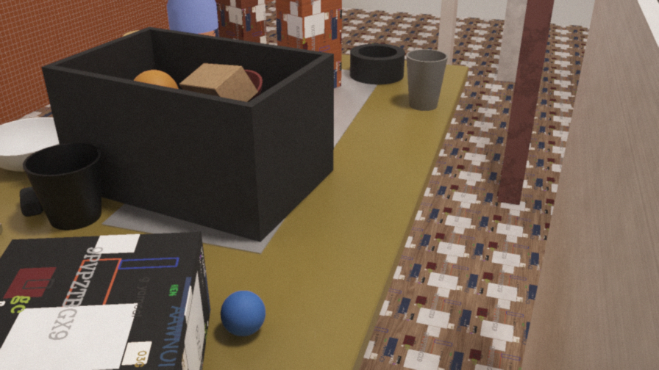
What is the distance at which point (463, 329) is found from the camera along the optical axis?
6.417 ft

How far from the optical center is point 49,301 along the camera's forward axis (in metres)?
0.506

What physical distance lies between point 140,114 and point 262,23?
66.2cm

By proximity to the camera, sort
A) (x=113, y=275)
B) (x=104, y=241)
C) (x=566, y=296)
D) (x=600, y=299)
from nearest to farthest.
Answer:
1. (x=113, y=275)
2. (x=104, y=241)
3. (x=600, y=299)
4. (x=566, y=296)

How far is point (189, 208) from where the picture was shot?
0.770 metres

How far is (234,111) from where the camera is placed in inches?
26.45

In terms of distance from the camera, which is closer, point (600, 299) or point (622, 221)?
point (622, 221)

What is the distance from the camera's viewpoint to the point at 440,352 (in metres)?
1.868

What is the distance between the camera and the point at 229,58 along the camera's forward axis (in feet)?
2.882

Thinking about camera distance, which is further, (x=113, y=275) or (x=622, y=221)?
(x=622, y=221)

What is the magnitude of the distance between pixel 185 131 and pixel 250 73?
0.140m

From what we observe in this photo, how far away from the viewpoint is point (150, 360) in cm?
45.0

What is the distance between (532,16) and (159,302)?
2050 mm

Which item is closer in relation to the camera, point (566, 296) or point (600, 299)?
point (600, 299)

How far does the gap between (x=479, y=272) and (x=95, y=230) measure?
5.469 ft

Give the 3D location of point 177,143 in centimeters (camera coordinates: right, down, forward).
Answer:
(-17.5, -4.8, 73.0)

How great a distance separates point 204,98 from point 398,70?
1.961 feet

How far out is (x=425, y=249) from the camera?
91.54 inches

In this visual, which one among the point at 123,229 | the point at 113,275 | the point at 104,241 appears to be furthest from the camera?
the point at 123,229

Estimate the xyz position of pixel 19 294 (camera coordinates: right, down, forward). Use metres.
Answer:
(-0.251, 0.089, 0.513)

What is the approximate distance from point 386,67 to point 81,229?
25.33 inches

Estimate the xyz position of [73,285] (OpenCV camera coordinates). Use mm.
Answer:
(-212, 83, 524)

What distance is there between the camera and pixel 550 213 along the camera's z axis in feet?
8.352
